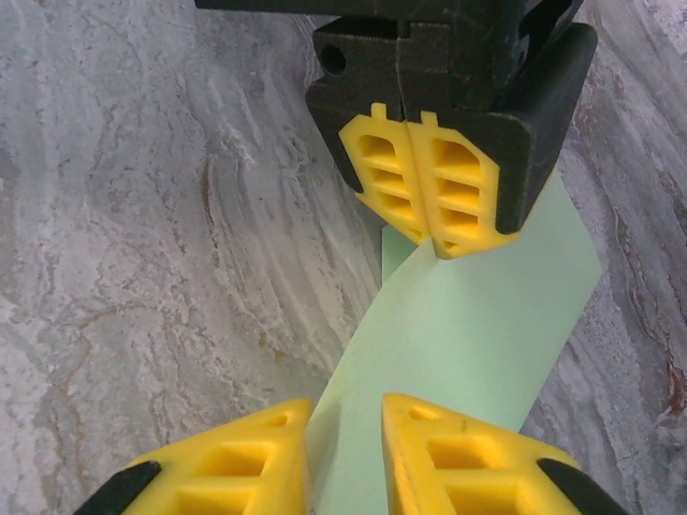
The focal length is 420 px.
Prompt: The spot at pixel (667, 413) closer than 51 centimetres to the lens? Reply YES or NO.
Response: YES

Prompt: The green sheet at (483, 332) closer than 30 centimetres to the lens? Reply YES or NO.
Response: YES

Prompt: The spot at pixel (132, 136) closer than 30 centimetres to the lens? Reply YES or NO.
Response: YES

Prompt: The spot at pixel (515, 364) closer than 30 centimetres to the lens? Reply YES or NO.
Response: YES

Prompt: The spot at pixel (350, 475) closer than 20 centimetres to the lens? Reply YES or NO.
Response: YES

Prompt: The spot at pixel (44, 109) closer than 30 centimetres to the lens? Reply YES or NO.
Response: YES

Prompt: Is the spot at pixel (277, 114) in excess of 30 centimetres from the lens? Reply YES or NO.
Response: NO

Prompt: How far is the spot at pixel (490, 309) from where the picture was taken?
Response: 16.5 centimetres

